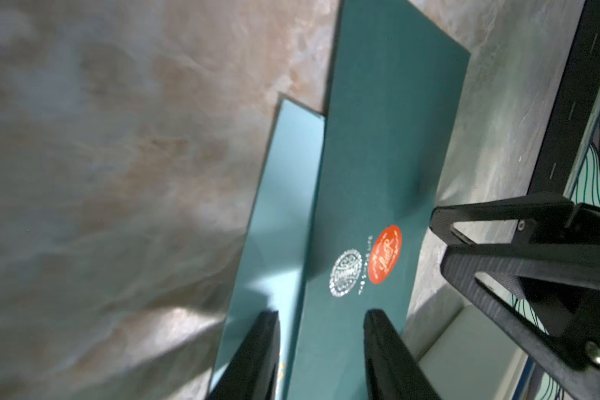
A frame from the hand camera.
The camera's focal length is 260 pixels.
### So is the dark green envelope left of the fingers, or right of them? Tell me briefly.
Right, judging by the image.

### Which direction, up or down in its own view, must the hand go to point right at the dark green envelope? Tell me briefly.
Up, toward the dark green envelope.

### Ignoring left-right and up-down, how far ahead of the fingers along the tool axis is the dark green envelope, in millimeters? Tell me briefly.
Around 58 mm to go.

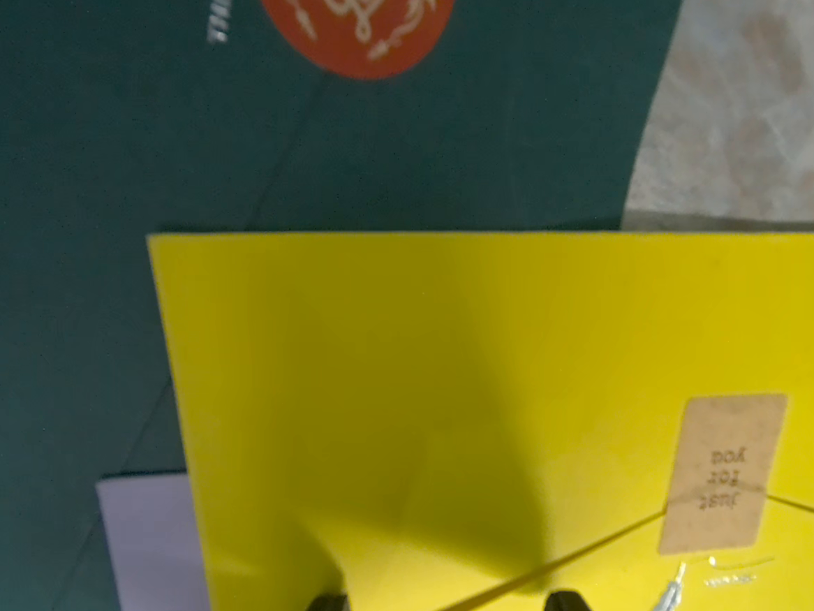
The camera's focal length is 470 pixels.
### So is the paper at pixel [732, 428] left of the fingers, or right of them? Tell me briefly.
Right, judging by the image.

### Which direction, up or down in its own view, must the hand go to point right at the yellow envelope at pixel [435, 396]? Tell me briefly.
Up, toward the yellow envelope at pixel [435, 396].

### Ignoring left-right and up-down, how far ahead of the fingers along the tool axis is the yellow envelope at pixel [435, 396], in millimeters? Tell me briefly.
Around 12 mm to go.

